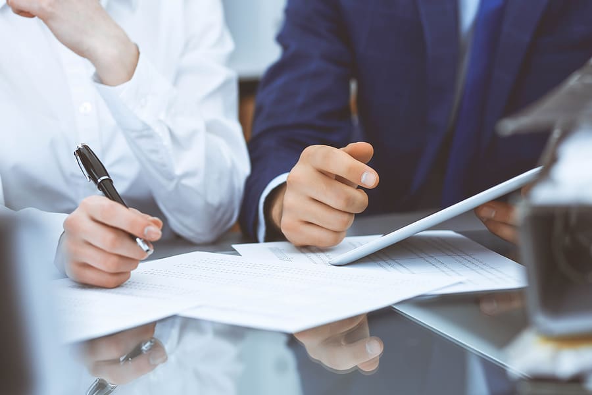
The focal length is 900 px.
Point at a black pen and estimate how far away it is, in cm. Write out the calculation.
Location: (103, 182)
Opposite edges: (78, 144), (150, 253)
Size in the image = √((150 − 78)² + (253 − 144)²) = 131 px
Physical size ≈ 13.7 cm
Depth = focal length × physical size / size in the image = 900 × 13.7 / 131 = 94.1 cm
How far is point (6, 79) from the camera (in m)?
1.229
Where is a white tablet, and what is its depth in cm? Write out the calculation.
Location: (437, 216)
Opposite edges: (333, 264), (540, 171)
Size in the image = √((540 − 333)² + (264 − 171)²) = 227 px
Physical size ≈ 21.1 cm
Depth = focal length × physical size / size in the image = 900 × 21.1 / 227 = 83.7 cm
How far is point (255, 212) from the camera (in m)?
1.183
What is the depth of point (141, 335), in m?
0.744
